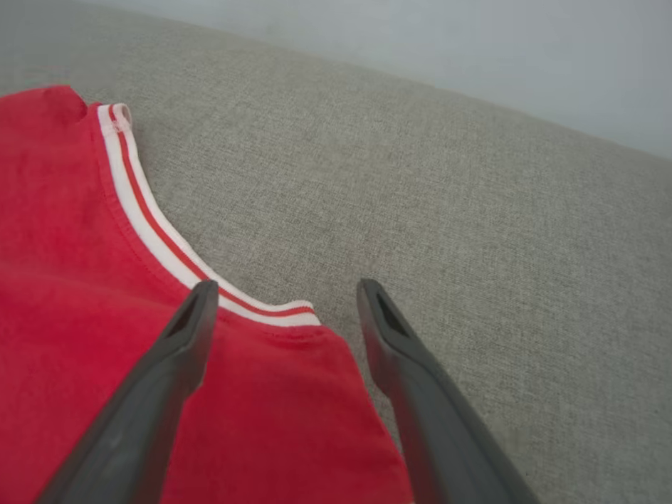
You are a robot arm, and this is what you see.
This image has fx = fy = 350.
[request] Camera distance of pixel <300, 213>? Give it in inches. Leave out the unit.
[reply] 5.8
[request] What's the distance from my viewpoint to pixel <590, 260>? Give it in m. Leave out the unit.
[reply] 0.169
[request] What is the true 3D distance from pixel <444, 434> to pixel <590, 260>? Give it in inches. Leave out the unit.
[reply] 5.7
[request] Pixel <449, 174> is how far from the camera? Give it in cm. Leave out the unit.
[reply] 17.9
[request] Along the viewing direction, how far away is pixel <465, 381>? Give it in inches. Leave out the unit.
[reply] 4.9
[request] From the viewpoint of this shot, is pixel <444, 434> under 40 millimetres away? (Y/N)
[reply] N
